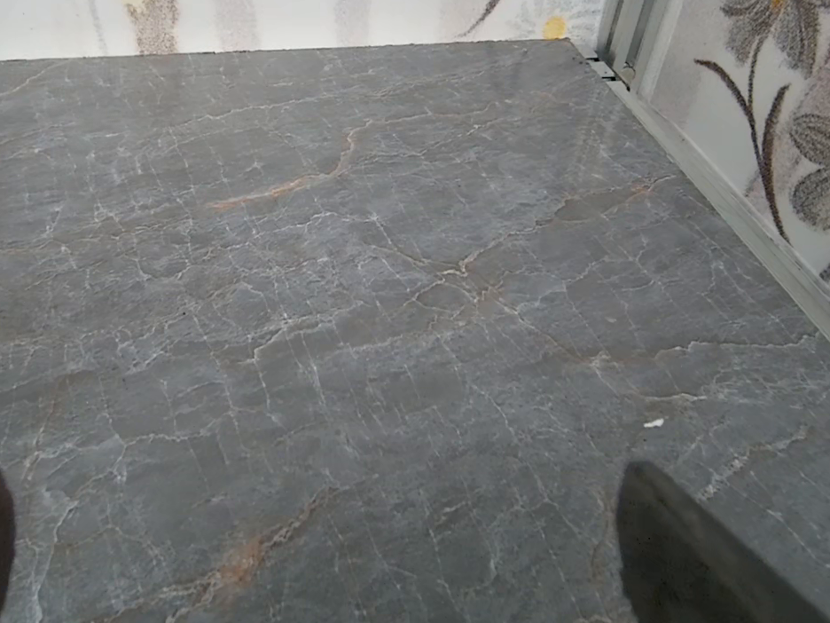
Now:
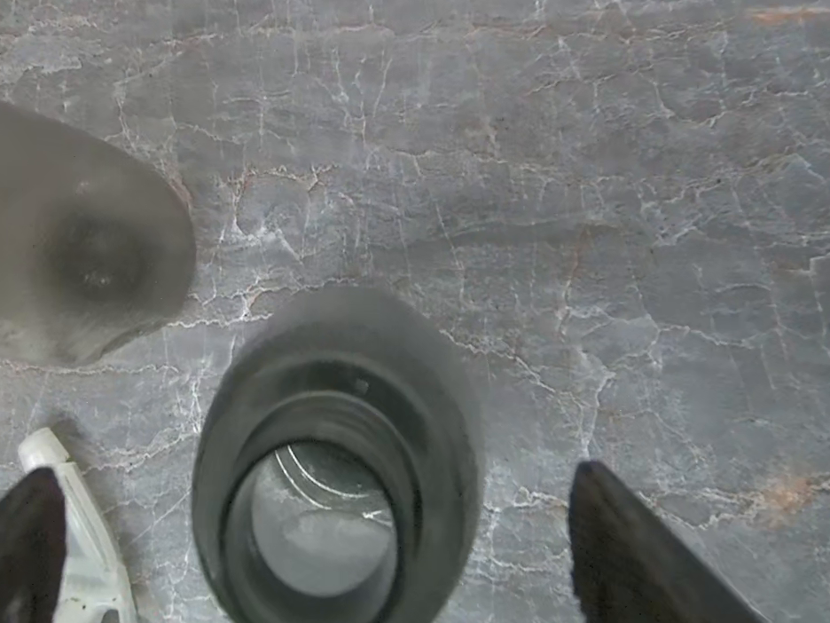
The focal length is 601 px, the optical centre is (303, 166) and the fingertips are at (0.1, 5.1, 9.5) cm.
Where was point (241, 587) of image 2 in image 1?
out of view
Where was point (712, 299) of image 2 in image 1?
[175, 404]
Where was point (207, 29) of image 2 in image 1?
out of view
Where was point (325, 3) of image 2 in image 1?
out of view
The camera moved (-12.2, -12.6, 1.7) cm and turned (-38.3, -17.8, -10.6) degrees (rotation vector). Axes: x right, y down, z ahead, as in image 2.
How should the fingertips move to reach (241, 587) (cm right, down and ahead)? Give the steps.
Same point in image 1: out of view, so can't triangulate
Estimated depth ≈ 8.9 cm
Right of the camera ≈ -0.9 cm
Down from the camera ≈ 5.8 cm
Offset = (right, down, depth) − fingertips = (-0.9, 5.8, 8.9) − (0.1, 5.1, 9.5) = (-1.0, 0.7, -0.6) cm
Would closing now pinch that exact spot? yes
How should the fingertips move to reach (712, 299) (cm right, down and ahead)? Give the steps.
Same point in image 1: (175, 404)
Lens distortion: small
Corrected for the turn = (175, 404) rotated by (38.3, 17.8, 10.6) degrees = (369, -25)
Disparity in x = 369 − 712 = -343 px
Pixels from centre = 369 − 303 = 66 px
Depth = (focal length × move right − pixels from centre × move ahead) / disparity = (601 × (-12.2) − 66 × 1.7) / (-343) = (-7332.2 − 112.2) / (-343) = -7444.4 / (-343) = 21.7 cm
Right of the camera ≈ 14.7 cm
Down from the camera ≈ 4.5 cm
Offset = (right, down, depth) − fingertips = (14.7, 4.5, 21.7) − (0.1, 5.1, 9.5) = (14.6, -0.6, 12.2) cm
Would closing now pinch that exact spot? no
